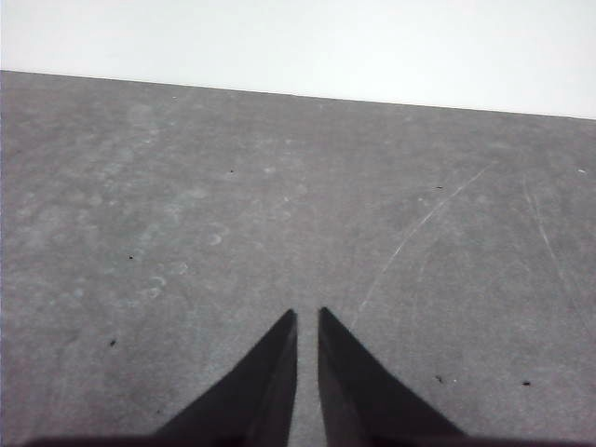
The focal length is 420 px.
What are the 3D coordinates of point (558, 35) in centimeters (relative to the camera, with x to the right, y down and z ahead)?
(37.4, -27.6, 62.2)

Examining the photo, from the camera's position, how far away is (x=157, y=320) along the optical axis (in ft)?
0.893

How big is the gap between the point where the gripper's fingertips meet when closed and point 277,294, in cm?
18.1

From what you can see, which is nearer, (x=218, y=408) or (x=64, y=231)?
(x=218, y=408)

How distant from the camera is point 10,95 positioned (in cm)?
59.7

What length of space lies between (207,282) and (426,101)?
526 mm

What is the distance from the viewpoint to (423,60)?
653mm

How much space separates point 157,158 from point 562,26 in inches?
23.60

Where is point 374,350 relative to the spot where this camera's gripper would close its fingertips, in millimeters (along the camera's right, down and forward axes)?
(43, 51, 142)

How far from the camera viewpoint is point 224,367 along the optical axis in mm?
246

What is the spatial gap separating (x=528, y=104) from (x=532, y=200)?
1.009ft

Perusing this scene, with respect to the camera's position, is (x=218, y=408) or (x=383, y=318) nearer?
(x=218, y=408)

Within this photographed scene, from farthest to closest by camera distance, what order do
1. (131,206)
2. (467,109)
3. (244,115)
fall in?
(467,109) > (244,115) > (131,206)

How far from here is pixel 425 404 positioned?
75 millimetres

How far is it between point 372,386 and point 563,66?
734 millimetres

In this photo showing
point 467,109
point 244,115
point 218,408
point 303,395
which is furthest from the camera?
point 467,109

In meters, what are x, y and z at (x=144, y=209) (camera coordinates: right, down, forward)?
(-0.145, -0.011, 0.380)

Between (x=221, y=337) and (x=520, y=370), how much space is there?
0.187 metres

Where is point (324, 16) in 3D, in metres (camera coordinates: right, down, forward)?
(0.028, -0.307, 0.627)

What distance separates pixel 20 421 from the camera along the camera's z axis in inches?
8.23

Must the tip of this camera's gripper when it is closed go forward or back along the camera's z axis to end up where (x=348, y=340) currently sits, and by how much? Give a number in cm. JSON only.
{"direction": "back", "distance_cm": 2.3}

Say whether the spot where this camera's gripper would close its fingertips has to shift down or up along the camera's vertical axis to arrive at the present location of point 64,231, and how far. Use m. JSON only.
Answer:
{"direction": "up", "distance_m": 0.022}

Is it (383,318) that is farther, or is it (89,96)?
(89,96)

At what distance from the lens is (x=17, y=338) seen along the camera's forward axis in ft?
0.826

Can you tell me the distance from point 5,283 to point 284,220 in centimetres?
21.4

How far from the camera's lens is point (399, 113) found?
66.8 cm

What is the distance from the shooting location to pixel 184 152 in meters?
0.487
